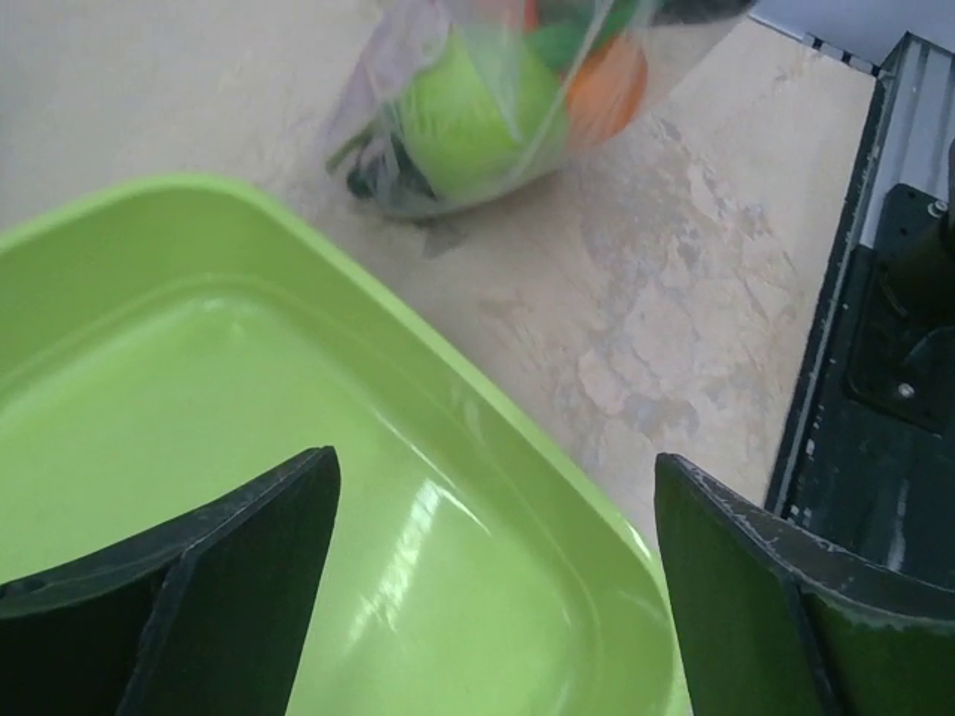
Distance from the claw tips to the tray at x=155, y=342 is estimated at 28.8 cm.
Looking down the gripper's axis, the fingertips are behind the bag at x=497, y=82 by 21.3 cm.
